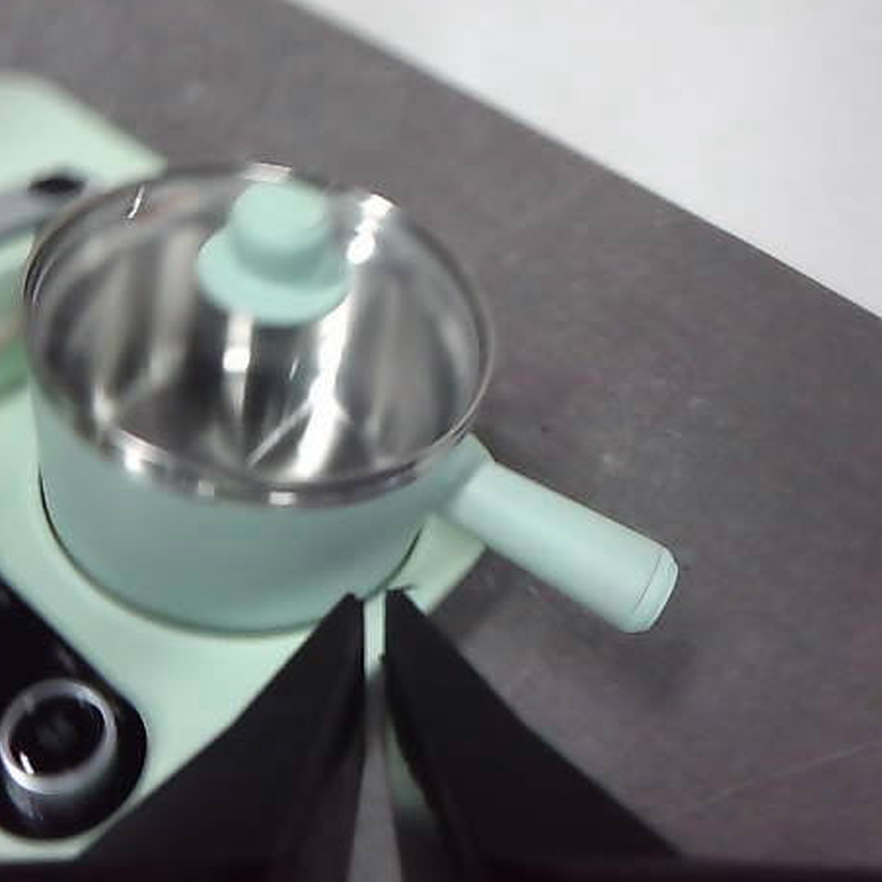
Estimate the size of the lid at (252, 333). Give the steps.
Physical span: about 15.4 cm
Edges: (28, 333), (489, 333)
Apparent span = 489 - 28 = 461 px
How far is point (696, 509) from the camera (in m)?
0.47
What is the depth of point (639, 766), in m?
0.37
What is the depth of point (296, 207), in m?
0.27
